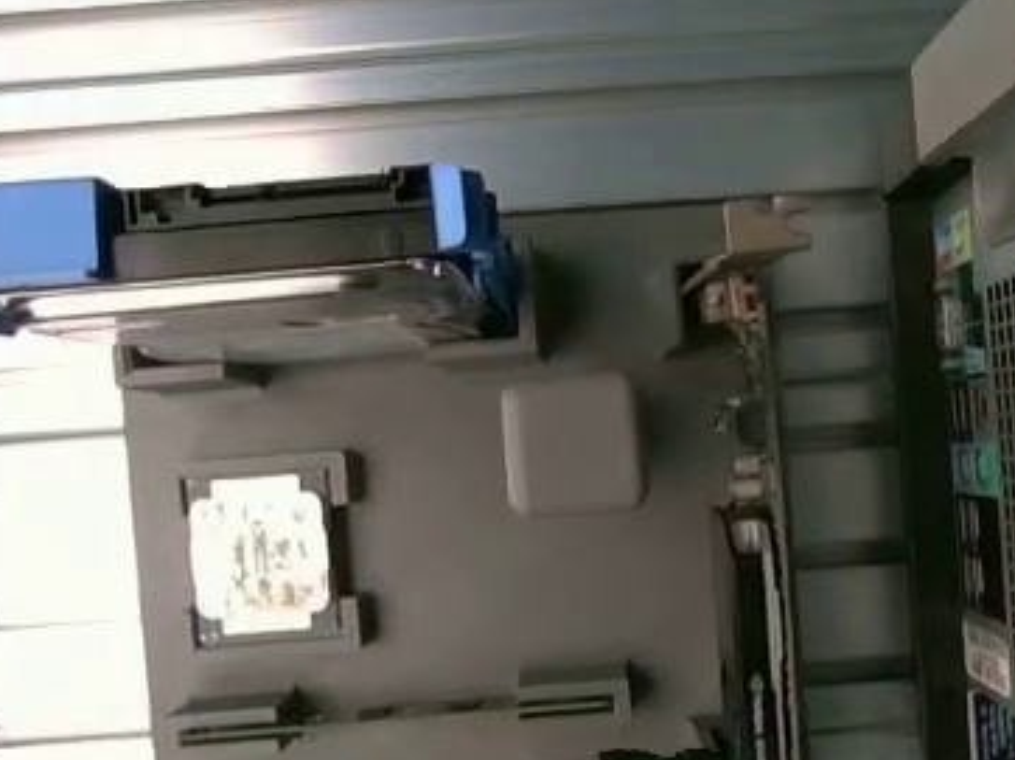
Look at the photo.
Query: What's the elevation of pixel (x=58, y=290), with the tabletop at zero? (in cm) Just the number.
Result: 15.5
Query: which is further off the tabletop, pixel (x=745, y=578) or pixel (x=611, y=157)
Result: pixel (x=745, y=578)
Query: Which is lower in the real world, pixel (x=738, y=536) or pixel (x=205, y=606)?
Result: pixel (x=205, y=606)
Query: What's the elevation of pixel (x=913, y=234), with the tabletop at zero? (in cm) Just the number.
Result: 1.9
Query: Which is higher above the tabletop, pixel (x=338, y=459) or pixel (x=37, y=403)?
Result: pixel (x=338, y=459)
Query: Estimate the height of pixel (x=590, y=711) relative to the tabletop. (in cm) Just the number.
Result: 2.6
